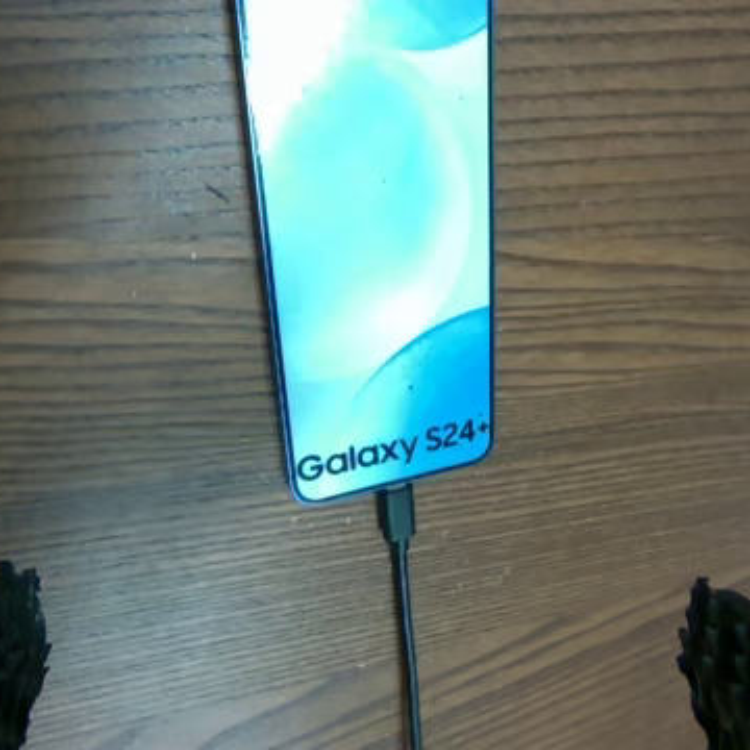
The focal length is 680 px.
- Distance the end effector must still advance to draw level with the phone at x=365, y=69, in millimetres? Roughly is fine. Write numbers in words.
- One hundred thirty-five millimetres
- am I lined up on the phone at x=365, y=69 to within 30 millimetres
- No
